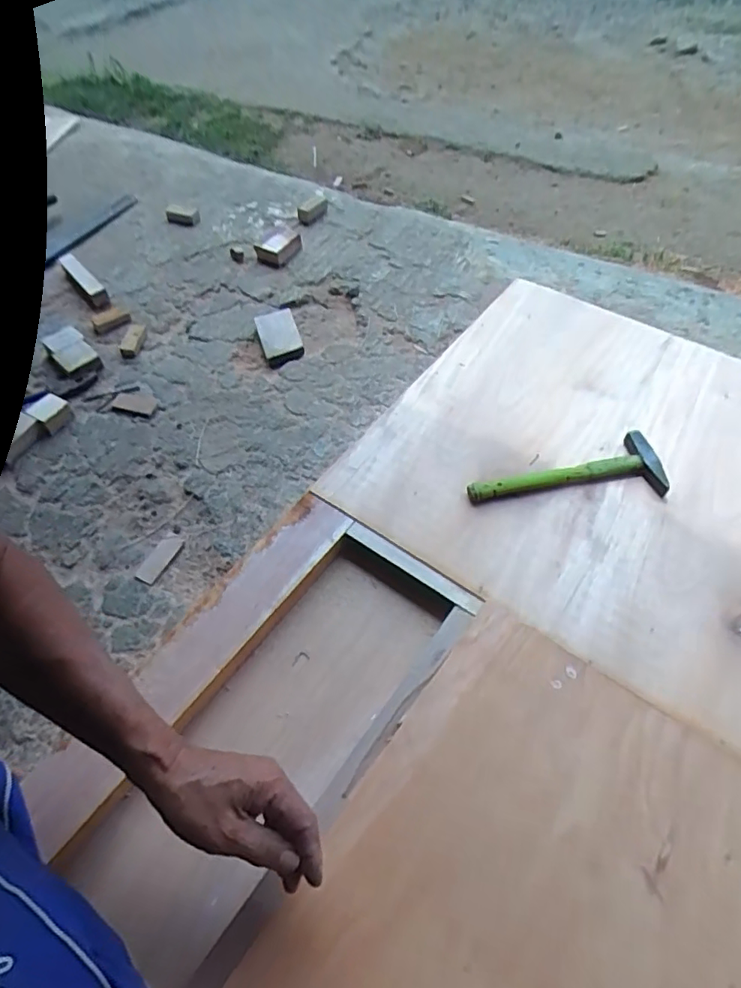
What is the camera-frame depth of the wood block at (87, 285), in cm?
111.0
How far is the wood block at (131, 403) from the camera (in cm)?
95.5
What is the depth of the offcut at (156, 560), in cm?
78.6
